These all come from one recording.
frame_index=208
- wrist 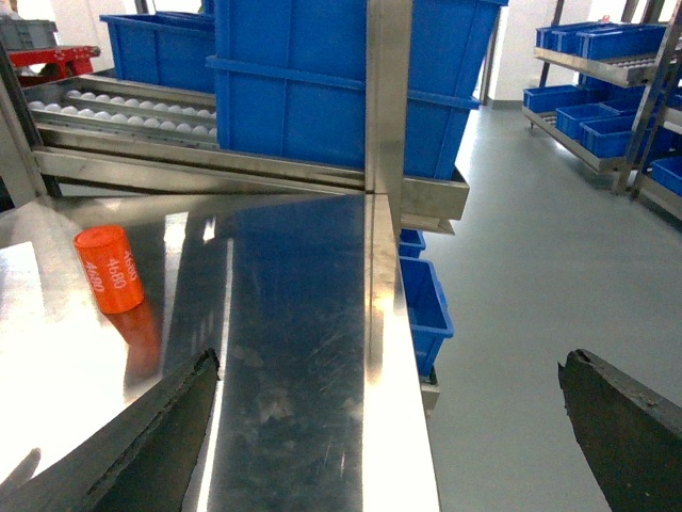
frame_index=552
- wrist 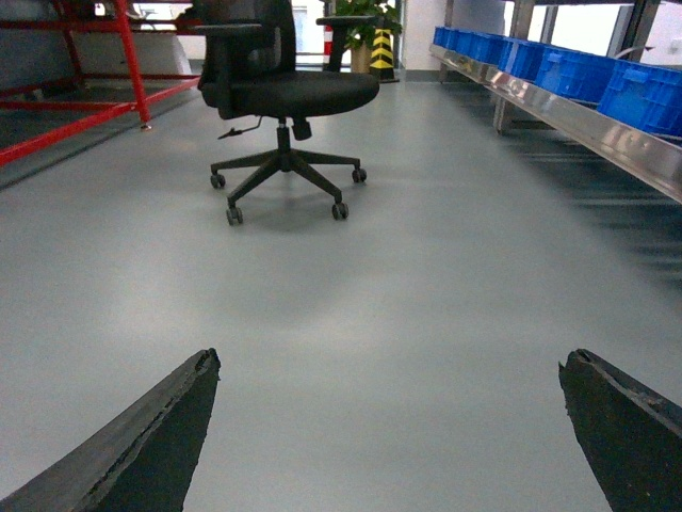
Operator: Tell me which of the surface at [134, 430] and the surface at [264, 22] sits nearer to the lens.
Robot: The surface at [134, 430]
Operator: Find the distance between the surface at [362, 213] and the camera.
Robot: 156.7 centimeters
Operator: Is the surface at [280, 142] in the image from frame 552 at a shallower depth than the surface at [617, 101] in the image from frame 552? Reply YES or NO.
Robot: NO
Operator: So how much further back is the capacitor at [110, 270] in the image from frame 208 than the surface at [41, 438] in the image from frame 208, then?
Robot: 10.6 centimeters
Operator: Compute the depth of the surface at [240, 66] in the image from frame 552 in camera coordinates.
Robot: 151.2 centimeters
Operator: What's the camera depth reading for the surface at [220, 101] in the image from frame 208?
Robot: 76.8 centimeters
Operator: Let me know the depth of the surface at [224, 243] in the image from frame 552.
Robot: 137.0 centimeters
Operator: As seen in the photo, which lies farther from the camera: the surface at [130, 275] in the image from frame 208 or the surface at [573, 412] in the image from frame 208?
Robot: The surface at [130, 275] in the image from frame 208
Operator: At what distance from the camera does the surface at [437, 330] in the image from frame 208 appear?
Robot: 109.6 centimeters
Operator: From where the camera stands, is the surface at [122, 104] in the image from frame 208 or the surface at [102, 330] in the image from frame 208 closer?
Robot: The surface at [102, 330] in the image from frame 208
